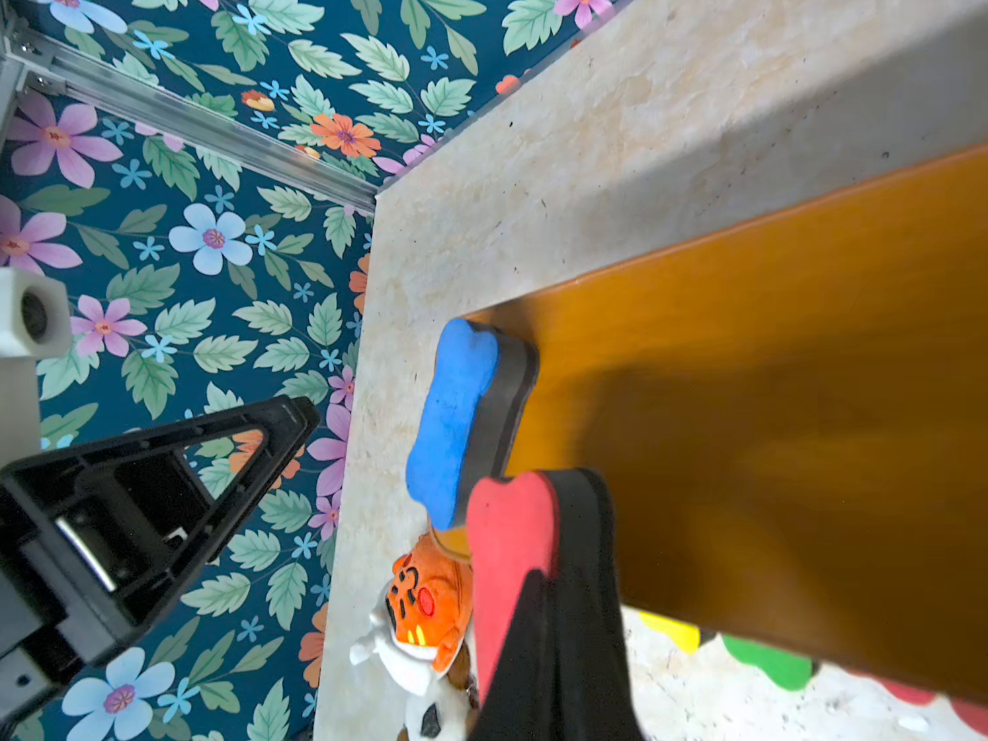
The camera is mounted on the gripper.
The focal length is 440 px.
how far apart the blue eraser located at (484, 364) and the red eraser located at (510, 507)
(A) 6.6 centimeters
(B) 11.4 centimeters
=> (A)
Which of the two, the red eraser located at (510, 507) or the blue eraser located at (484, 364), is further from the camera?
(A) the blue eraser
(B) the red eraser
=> (A)
